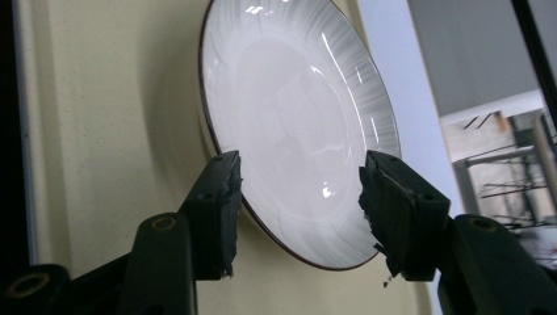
- What distance separates the plate seen at (x=296, y=125) from the camera? Tell me briefly.
- About 19.3 cm.
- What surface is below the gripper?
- A smooth beige surface with raised edges.
- camera to the tray seen at (x=99, y=131) distance pls
Tell me briefly.
- About 11.5 cm.
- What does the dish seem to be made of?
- It seems to be made of glazed ceramic.
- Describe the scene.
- A shiny white plate with a dark rim and a faint grey pattern lies on a beige, tray-like surface. Two black gripper fingers with ragged tips reach in from the bottom of the view, on either side of the lower part of the plate. At the right there is a pale edge, with a grey area and a blurry metal frame beyond it.
- Between point (x=311, y=20) and the tray seen at (x=99, y=131), how far is it? Tell me briefly.
- ~16.1 cm
